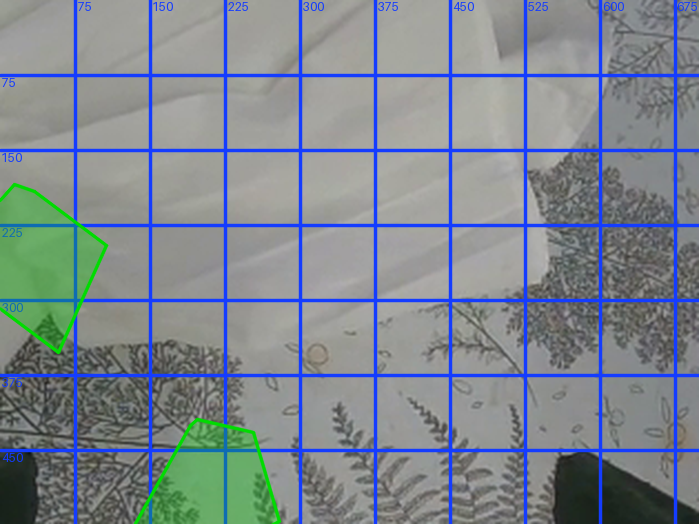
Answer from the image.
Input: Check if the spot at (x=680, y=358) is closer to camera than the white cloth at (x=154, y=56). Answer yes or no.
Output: no
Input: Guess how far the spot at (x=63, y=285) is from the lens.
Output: approximately 229 millimeters
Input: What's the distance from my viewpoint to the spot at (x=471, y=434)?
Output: approximately 319 millimeters
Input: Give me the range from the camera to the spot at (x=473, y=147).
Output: approximately 300 millimeters
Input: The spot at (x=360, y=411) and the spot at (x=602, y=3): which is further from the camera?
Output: the spot at (x=602, y=3)
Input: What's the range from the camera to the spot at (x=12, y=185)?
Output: approximately 230 millimeters
